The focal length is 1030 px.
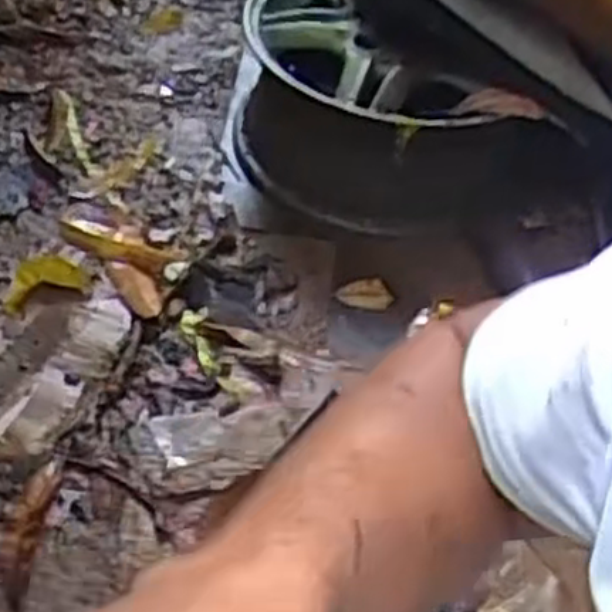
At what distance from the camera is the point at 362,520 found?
332 mm

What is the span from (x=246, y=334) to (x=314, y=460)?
0.87 meters

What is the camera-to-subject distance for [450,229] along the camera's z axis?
4.477 ft

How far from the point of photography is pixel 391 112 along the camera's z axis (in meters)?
1.26

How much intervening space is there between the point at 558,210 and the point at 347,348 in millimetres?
371

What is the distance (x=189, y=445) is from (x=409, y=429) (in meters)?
0.72

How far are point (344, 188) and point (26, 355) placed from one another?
0.45 metres

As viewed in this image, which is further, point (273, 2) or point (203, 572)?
point (273, 2)

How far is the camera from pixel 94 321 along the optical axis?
122.2cm

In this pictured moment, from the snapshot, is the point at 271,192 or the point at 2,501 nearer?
the point at 2,501

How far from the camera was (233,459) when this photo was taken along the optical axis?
42.50 inches

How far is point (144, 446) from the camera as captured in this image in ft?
3.56

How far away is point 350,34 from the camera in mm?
1371

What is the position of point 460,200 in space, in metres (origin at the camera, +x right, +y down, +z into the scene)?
(0.193, -0.132, 1.328)

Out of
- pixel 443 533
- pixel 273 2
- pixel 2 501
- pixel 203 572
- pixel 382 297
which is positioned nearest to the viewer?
pixel 203 572

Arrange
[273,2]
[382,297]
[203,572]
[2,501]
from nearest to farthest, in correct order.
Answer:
1. [203,572]
2. [2,501]
3. [382,297]
4. [273,2]

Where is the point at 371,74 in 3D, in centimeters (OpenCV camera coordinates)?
(7.9, -28.2, 128.0)

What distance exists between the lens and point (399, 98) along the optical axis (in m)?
1.30

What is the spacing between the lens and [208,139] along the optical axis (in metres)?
1.55

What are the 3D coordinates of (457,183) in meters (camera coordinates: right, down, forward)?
(0.186, -0.151, 1.308)

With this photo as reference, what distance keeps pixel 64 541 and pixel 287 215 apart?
1.924ft

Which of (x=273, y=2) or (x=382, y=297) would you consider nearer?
(x=382, y=297)

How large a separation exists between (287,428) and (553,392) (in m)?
0.78
